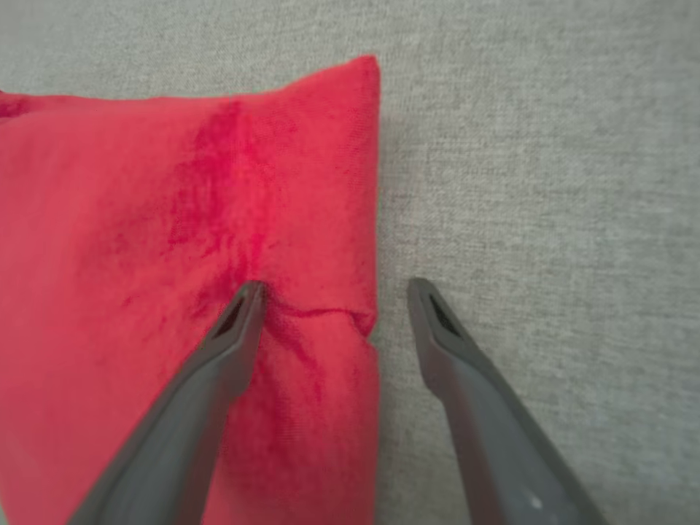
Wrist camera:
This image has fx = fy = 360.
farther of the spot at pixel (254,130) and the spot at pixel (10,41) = spot at pixel (10,41)
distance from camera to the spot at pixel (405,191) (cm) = 11
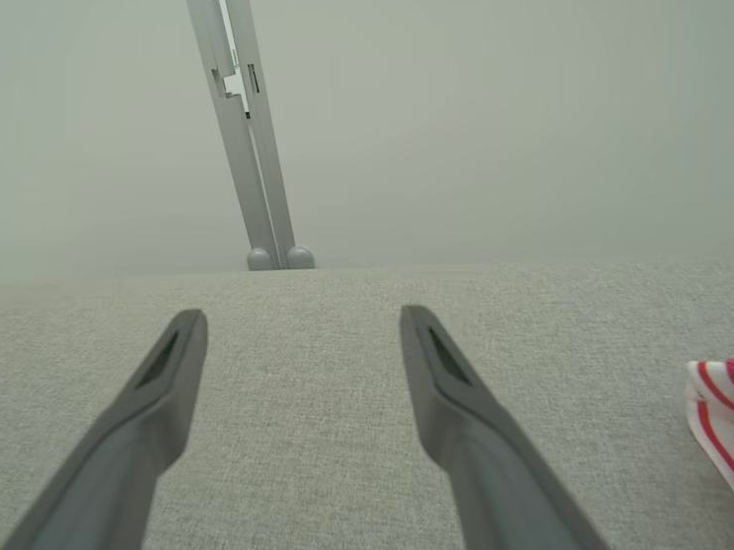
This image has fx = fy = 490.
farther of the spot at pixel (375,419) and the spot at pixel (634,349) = spot at pixel (634,349)
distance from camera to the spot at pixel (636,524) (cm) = 20
